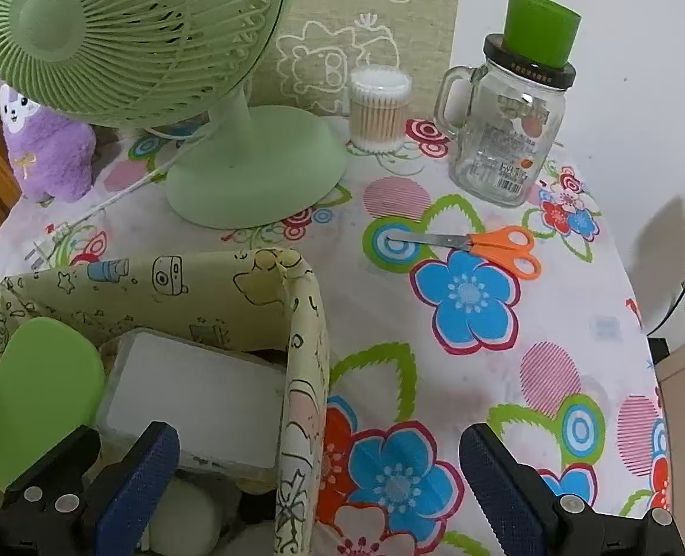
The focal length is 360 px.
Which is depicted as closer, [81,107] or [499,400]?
[81,107]

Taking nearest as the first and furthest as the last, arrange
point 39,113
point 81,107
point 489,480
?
point 489,480 → point 81,107 → point 39,113

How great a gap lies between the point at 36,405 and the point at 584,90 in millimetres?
557

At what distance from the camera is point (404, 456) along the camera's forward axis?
0.191m

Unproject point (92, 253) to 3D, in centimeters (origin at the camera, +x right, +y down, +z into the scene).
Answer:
(-23.1, -3.0, 28.1)

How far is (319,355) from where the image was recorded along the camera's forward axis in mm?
133

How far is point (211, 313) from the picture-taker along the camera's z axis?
168 millimetres

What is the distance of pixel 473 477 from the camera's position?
9.5cm

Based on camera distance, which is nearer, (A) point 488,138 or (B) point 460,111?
(A) point 488,138

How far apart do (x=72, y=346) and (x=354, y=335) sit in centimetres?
16.7

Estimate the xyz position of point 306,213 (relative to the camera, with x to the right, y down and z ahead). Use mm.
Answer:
(-29, -53, 295)

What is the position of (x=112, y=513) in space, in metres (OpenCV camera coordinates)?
(-0.051, 0.051, 0.056)

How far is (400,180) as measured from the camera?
318 millimetres

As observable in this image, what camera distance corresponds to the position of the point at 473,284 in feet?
0.845

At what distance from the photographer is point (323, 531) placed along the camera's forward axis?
0.544ft

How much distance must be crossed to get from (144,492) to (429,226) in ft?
0.872

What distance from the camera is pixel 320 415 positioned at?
0.126 metres

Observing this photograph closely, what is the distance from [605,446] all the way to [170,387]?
275 mm

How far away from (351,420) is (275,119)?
0.928 ft

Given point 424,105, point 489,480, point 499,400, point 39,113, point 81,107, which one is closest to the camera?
point 489,480

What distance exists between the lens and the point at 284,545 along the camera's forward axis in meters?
0.087

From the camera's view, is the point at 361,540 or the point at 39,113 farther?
the point at 39,113

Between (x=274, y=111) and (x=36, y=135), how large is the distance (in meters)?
0.257
